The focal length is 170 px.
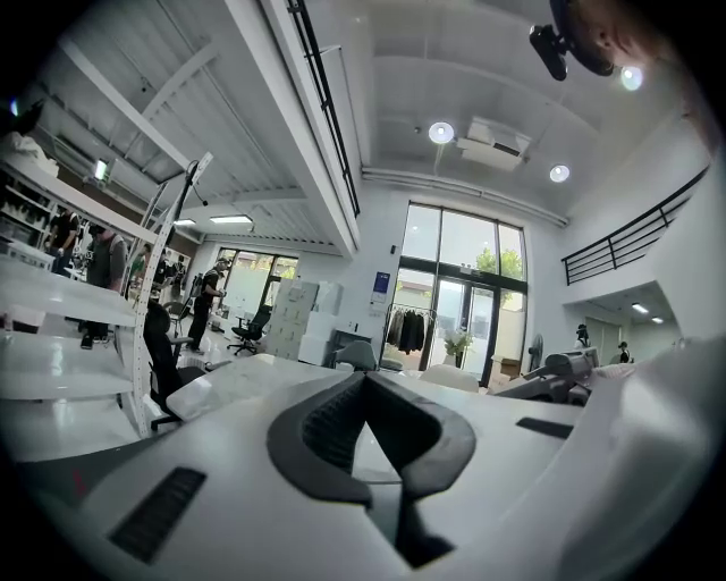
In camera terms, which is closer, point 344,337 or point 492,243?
point 344,337

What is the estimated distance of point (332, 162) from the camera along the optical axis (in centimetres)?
172.6

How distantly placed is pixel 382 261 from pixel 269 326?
2860 millimetres

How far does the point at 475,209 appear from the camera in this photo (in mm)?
3988

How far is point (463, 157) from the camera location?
125.98 inches

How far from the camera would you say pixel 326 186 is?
1.924 m

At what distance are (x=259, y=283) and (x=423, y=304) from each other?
4.338 metres

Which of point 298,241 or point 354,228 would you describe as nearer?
point 354,228

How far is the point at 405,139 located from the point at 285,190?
11.641 ft

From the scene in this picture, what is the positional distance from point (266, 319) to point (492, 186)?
674.7cm

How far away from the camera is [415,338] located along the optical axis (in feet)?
10.377

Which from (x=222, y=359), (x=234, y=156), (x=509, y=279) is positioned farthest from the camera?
(x=509, y=279)

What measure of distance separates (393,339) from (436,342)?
3.577 ft

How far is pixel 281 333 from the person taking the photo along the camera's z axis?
3.280 meters

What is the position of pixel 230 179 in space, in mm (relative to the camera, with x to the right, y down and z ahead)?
(-2073, -1744, 2033)

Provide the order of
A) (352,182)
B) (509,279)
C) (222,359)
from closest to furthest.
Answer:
(222,359), (352,182), (509,279)

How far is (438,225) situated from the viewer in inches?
164.25

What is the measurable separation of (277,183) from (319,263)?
6.979 feet

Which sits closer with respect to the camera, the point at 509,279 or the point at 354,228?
the point at 354,228

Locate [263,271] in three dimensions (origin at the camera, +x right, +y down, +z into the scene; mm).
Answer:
(-2786, -530, 4444)

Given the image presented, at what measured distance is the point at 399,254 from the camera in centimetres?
388.0

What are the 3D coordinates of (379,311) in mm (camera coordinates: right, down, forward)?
(354, 448, 3641)

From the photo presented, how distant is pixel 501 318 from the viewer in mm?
3575
